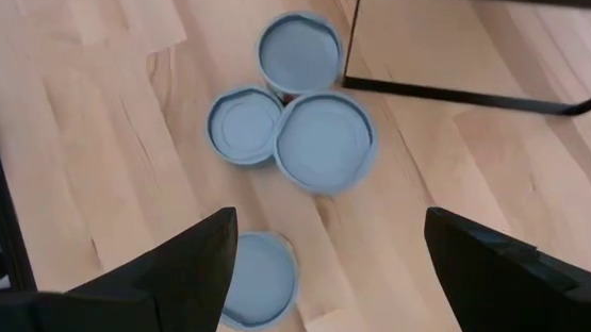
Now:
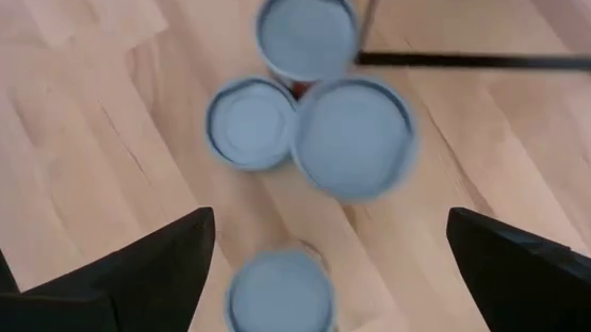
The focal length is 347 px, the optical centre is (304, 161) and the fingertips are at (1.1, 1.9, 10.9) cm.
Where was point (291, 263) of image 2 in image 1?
[266, 249]
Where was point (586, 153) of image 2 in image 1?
[534, 182]
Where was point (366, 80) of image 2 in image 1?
[340, 96]
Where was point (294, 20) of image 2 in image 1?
[290, 43]
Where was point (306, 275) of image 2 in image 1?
[277, 260]
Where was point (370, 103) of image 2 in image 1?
[340, 115]
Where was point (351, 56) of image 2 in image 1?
[337, 79]
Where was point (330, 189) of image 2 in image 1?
[304, 185]
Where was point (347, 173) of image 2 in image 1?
[317, 170]
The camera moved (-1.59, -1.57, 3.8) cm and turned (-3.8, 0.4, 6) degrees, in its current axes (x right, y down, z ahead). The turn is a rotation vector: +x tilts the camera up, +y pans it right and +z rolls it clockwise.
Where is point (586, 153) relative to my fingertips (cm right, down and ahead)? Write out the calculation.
Match in image 1: (534, 182)
Lens distortion: small
Without the rotation = (534, 182) rotated by (3.8, -0.4, -6) degrees = (530, 135)
Shift in x = 530 - 586 = -56 px
Pixels from centre = 530 - 304 = 226 px
Depth = (focal length * move right - pixels from centre * move ahead) / shift = (347 * (-1.59) - 226 * 3.8) / (-56) = (-551.73 - 858.8) / (-56) = -1410.53 / (-56) = 25.2 cm
Right of the camera ≈ 20.8 cm
Down from the camera ≈ -0.6 cm
From the fingertips = (right, down, depth) - fingertips = (20.8, -0.6, 25.2) - (1.1, 1.9, 10.9) = (19.7, -2.5, 14.3) cm
Would closing now pinch that exact spot? no
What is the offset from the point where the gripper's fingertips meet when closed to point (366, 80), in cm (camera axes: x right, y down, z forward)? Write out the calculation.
Match in image 1: (340, 96)
Lens distortion: small
Without the rotation = (340, 96) rotated by (3.8, -0.4, -6) degrees = (330, 69)
Shift in x = 330 - 366 = -36 px
Pixels from centre = 330 - 304 = 26 px
Depth = (focal length * move right - pixels from centre * move ahead) / shift = (347 * (-1.59) - 26 * 3.8) / (-36) = (-551.73 - 98.8) / (-36) = -650.53 / (-36) = 18.1 cm
Right of the camera = (x - centre x) * depth / focal length = (366 - 304) * 18.1 / 347 = 3.2 cm
Down from the camera = (y - centre y) * depth / focal length = (80 - 161) * 18.1 / 347 = -4.2 cm
From the fingertips = (right, down, depth) - fingertips = (3.2, -4.2, 18.1) - (1.1, 1.9, 10.9) = (2.1, -6.1, 7.2) cm
Would closing now pinch that exact spot? no
